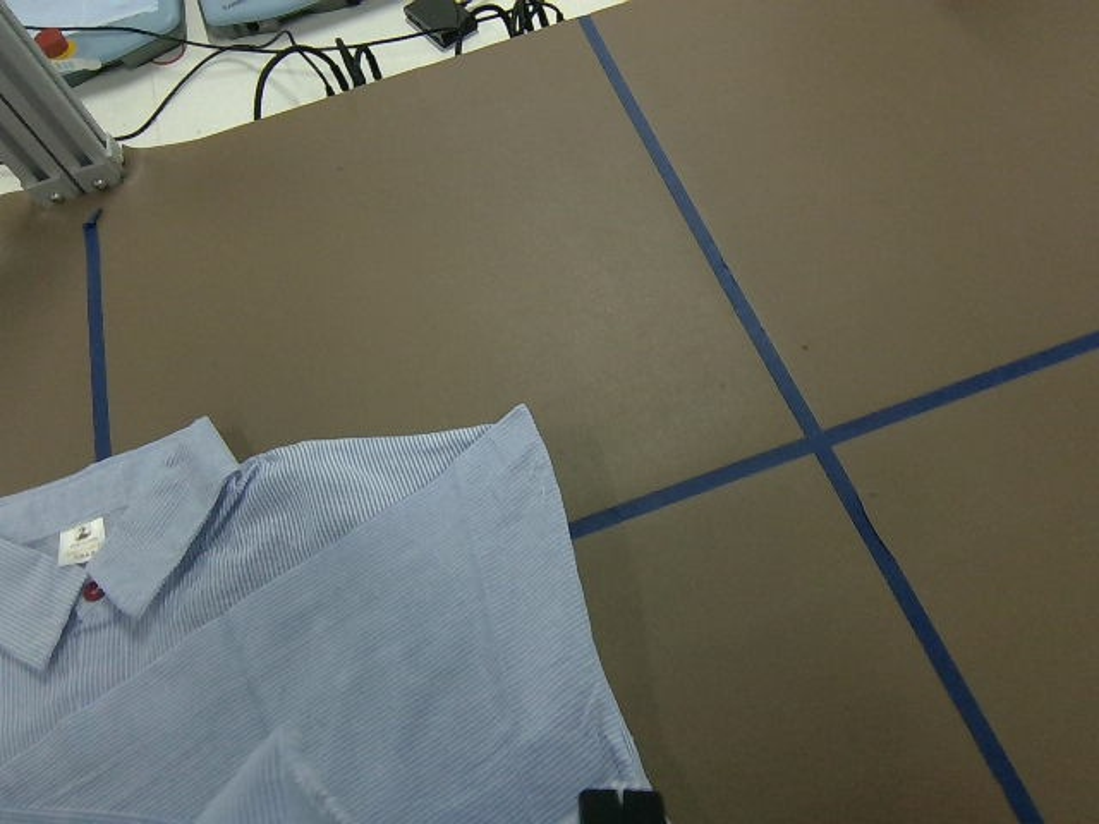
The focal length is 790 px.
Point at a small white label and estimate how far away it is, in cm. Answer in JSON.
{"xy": [81, 541], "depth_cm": 45.4}
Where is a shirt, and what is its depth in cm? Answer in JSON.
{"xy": [409, 677], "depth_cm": 39.7}
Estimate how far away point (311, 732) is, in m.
0.39
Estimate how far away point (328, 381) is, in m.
0.49
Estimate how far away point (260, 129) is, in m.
0.61
